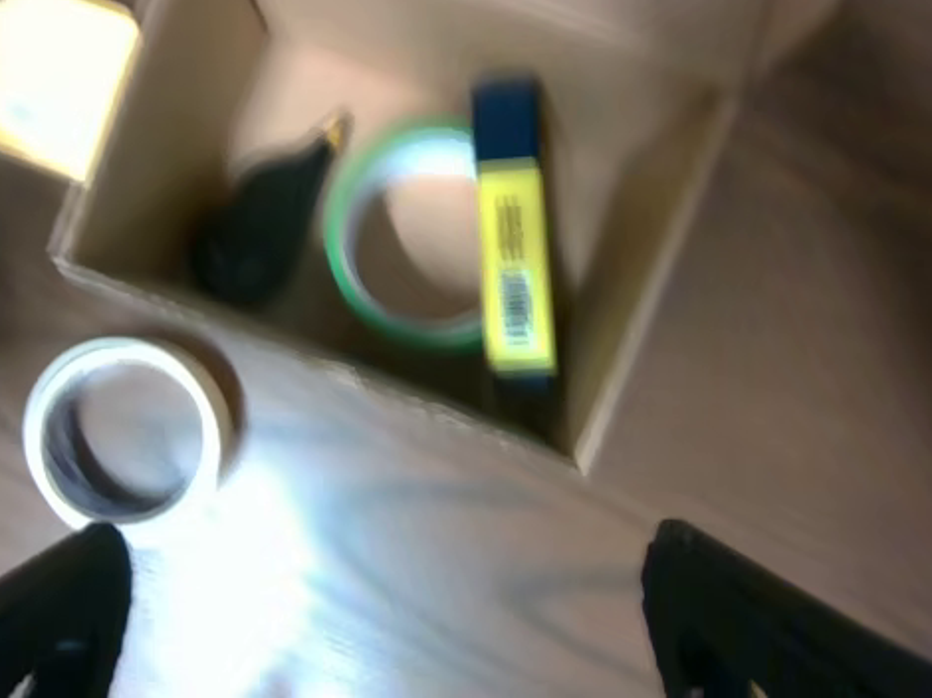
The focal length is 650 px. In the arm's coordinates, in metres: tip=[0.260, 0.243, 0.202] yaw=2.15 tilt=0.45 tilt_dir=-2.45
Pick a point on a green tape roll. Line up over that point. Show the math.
Green tape roll: pixel (415, 155)
Spot straight below the gripper: (408, 420)
Gap right in the picture ≈ 0.003 m
Gap up in the picture ≈ 0.118 m
Picture right, in the arm's axes = (cos(yaw), sin(yaw)) = (cos(2.15), sin(2.15)) = (-0.547, 0.837)
Picture up, in the arm's axes = (-sin(yaw), cos(yaw)) = (-0.837, -0.547)
Move = gap right * picture right + gap up * picture up = 0.003 * (-0.547, 0.837) + 0.118 * (-0.837, -0.547) = (-0.100, -0.062) m
New position = tip + move = (0.260, 0.243) + (-0.100, -0.062) = (0.160, 0.181) m
Distance to move = sqrt((-0.100)^2 + (-0.062)^2) = 0.118 m
Already lined up (within 0.02 m)? 0.118 >= 0.02, so no
